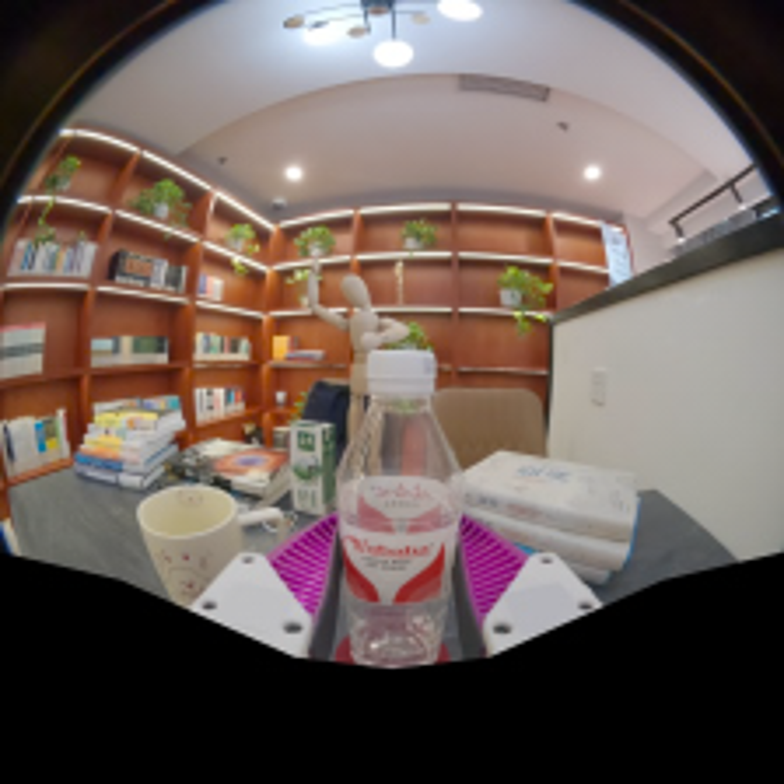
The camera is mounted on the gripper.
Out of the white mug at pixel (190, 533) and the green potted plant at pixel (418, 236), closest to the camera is the white mug.
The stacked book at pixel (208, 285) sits 1.831 m from the camera.
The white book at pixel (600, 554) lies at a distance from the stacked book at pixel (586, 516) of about 0.048 m.
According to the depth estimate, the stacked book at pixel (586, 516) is 0.248 m from the camera.
